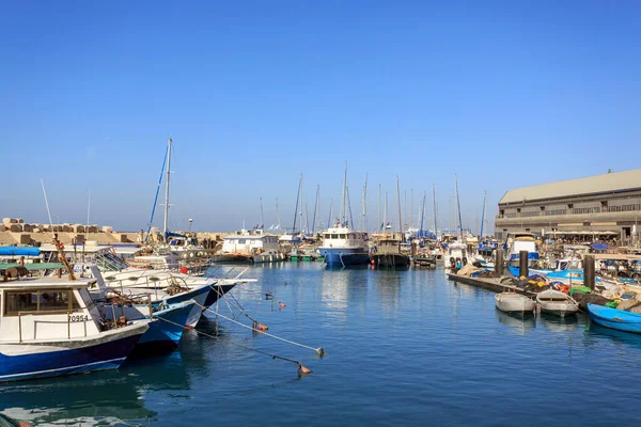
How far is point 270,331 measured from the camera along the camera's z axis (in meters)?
30.1

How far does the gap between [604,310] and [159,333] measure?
23.5m

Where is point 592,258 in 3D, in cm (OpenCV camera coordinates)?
(1918, 320, 4038)

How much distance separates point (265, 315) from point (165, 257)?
13243 mm

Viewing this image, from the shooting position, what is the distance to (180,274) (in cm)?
3259

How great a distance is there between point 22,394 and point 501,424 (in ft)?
47.7

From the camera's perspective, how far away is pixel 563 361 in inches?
934

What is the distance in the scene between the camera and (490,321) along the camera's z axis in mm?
34062

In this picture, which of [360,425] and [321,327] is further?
[321,327]

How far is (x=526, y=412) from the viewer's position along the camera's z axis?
16.9 m

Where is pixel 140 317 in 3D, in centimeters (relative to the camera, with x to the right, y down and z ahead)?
(-733, 424, 2330)

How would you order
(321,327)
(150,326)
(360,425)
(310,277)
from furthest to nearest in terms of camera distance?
(310,277) → (321,327) → (150,326) → (360,425)

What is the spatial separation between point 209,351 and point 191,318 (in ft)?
13.5

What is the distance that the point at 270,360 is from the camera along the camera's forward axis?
23125 mm

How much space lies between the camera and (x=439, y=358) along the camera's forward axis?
23.9m

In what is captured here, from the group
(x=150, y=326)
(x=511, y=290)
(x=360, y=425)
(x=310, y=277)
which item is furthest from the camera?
(x=310, y=277)

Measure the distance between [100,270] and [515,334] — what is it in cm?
2289

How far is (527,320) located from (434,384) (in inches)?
667

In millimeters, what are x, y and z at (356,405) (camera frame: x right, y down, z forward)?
(1094, 5860, 17484)

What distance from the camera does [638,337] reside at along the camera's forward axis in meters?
28.5

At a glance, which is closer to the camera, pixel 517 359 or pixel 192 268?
pixel 517 359

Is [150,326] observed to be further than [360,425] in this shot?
Yes

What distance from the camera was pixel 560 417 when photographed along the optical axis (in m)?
16.6
